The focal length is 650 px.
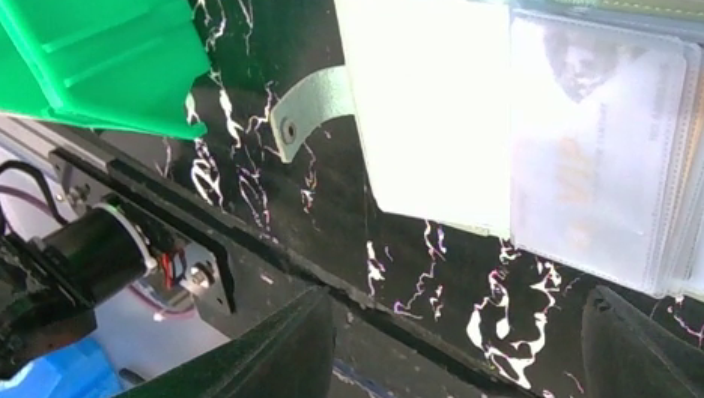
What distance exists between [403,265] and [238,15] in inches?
5.54

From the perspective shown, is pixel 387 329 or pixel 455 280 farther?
pixel 387 329

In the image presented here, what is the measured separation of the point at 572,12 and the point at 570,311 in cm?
13.4

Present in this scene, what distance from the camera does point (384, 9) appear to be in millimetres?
226

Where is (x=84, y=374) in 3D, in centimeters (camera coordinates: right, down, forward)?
(-32.3, 21.8, 86.2)

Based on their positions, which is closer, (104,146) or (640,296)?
(640,296)

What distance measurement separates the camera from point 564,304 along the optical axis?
0.868 ft

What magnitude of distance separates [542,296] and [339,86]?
0.123m

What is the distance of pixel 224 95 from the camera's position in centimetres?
35.4

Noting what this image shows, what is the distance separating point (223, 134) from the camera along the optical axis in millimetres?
376

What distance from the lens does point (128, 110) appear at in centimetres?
31.4

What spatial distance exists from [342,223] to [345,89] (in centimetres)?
9.3

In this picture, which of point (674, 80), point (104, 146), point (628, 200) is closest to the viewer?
point (674, 80)

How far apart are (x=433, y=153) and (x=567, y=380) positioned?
5.16 inches

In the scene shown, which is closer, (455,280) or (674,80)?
(674,80)

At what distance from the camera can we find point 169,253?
1.688ft

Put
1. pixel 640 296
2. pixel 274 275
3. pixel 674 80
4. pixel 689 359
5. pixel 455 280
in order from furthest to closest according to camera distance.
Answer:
pixel 274 275 > pixel 455 280 > pixel 640 296 > pixel 674 80 > pixel 689 359

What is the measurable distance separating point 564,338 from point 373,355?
0.520 feet

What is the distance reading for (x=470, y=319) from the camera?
316 mm

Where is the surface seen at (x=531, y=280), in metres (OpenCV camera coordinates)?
(0.077, 0.035, 0.271)

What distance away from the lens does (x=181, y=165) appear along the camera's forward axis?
17.12 inches

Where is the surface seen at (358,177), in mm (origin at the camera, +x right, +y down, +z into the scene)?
(4, -10, 314)

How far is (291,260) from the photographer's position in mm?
410
